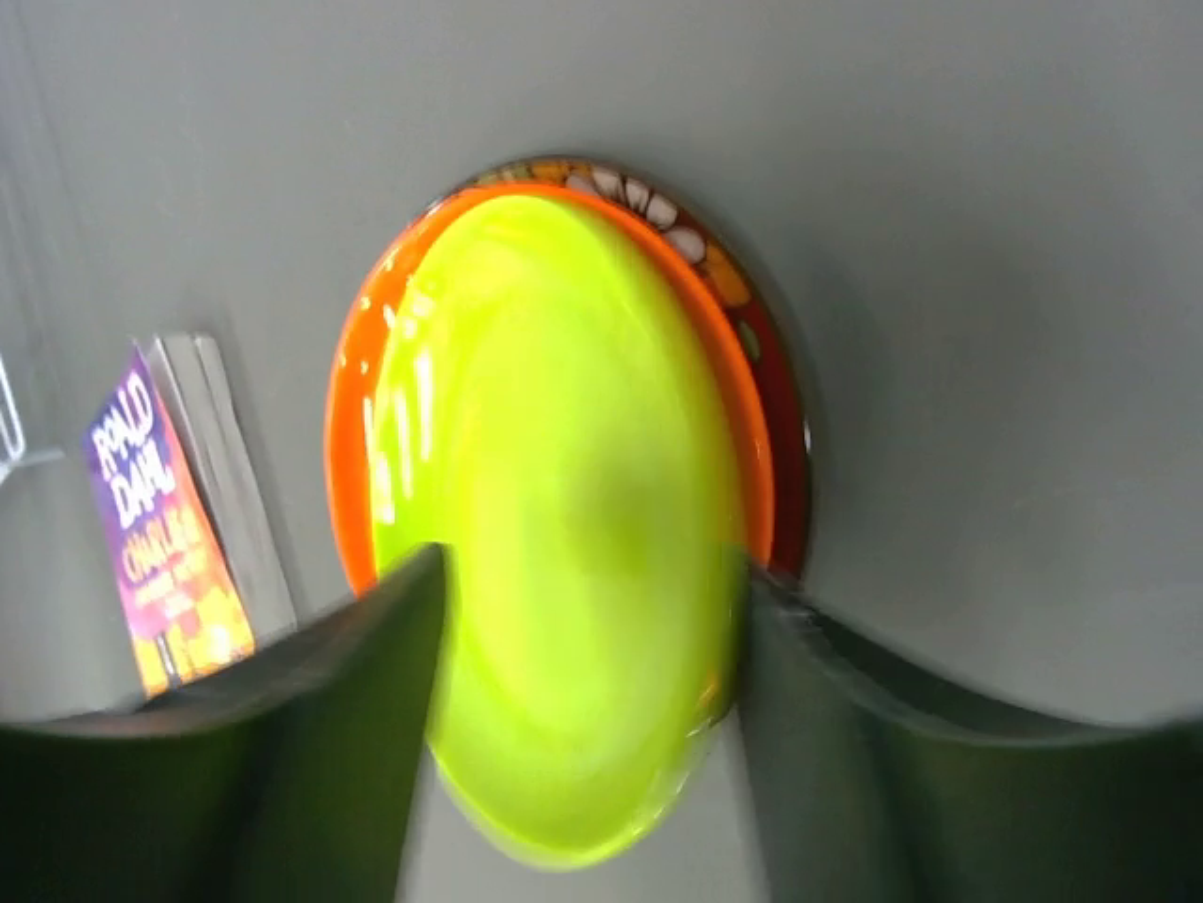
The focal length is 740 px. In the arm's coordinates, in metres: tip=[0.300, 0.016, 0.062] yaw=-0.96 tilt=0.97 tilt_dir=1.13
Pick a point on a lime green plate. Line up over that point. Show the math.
Lime green plate: at (549, 427)
Spot straight below the gripper: (593, 554)
Error right in the picture: about -0.012 m
Error up in the picture: about 0.026 m
Picture right, in the arm's axes = (cos(yaw), sin(yaw)) = (cos(-0.96), sin(-0.96)) = (0.574, -0.819)
Picture up, in the arm's axes = (-sin(yaw), cos(yaw)) = (0.819, 0.574)
Move = error right * picture right + error up * picture up = -0.012 * (0.574, -0.819) + 0.026 * (0.819, 0.574) = (0.014, 0.025) m
Goal = tip + move = (0.300, 0.016) + (0.014, 0.025) = (0.314, 0.041) m
Distance to move = sqrt(0.014^2 + 0.025^2) = 0.029 m
Lined up before the move (within 0.02 m)? 0.029 >= 0.02, so no
